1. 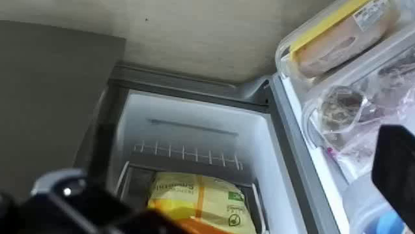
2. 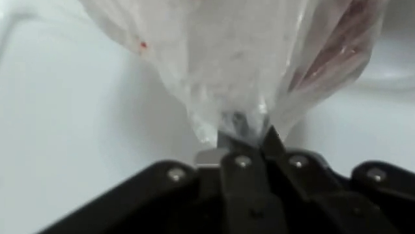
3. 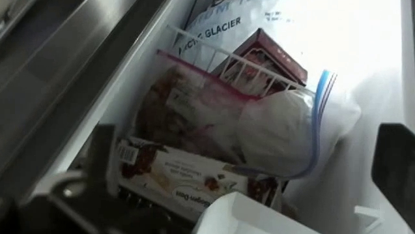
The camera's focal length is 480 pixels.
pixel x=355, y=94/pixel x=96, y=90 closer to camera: pixel x=96, y=90
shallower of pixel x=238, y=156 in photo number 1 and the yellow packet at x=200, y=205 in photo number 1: the yellow packet at x=200, y=205 in photo number 1
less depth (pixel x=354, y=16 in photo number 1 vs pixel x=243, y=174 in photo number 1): pixel x=354, y=16 in photo number 1
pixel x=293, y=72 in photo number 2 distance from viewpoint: 15 cm
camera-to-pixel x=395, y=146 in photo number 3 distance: 16 cm
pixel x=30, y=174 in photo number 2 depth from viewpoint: 22 cm
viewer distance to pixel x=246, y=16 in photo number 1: 105 cm
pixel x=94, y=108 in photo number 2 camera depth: 25 cm
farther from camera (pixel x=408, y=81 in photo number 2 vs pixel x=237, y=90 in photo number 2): pixel x=408, y=81 in photo number 2
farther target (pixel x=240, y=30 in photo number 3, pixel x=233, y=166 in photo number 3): pixel x=240, y=30 in photo number 3
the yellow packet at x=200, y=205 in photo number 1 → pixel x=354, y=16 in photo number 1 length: 44 cm
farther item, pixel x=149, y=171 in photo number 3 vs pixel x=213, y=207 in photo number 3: pixel x=149, y=171 in photo number 3
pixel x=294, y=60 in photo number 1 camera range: 93 cm
